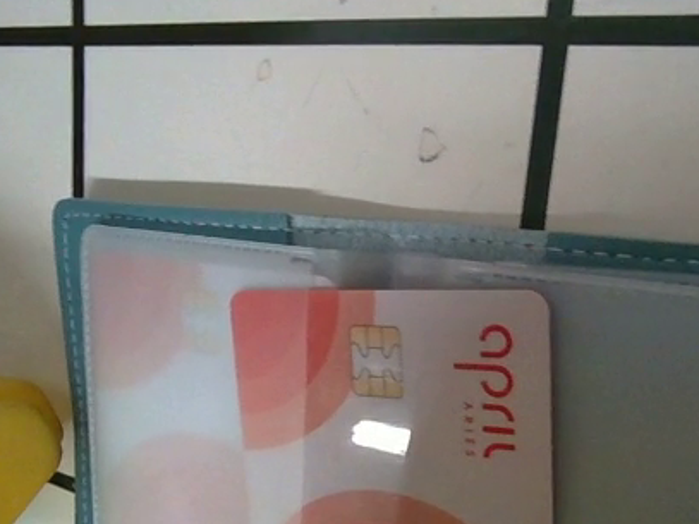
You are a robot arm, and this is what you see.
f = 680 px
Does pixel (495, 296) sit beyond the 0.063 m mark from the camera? Yes.
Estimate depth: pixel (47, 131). Pixel (47, 131) sits about 15.5 cm away.
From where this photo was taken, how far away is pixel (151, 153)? 14.0 cm or so.
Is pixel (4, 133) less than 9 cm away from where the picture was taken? No.
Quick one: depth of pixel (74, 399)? Depth: 15.2 cm.
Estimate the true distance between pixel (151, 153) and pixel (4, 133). ~4.6 cm
